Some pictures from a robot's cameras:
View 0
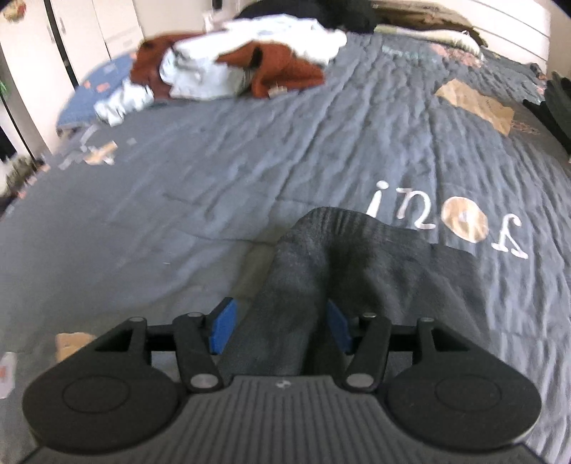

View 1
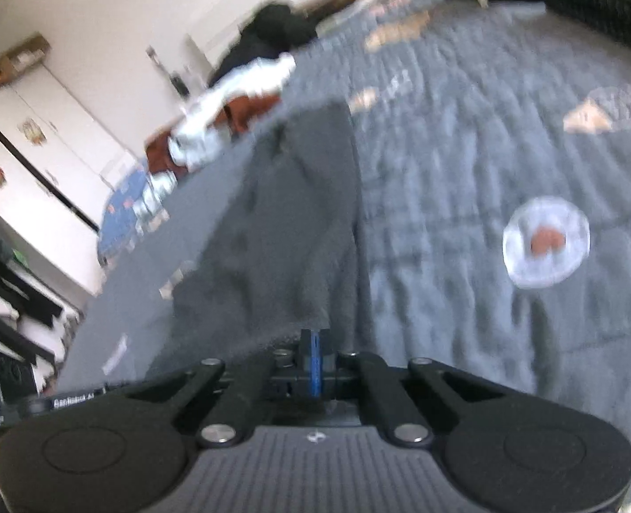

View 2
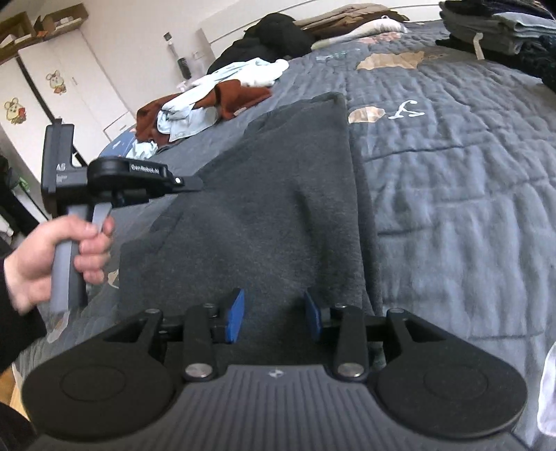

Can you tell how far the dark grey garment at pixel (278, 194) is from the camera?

209 mm.

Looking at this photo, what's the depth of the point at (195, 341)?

69 mm.

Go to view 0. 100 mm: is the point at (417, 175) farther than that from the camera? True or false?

True.

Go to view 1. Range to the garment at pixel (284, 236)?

302 mm.

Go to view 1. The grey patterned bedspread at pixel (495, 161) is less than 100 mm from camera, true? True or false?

False.

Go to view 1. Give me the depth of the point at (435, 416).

65 mm.

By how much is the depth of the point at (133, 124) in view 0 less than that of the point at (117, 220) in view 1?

720 mm.

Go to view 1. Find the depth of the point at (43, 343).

1553 mm.

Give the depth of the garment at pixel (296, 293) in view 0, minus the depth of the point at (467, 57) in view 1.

-196 mm.

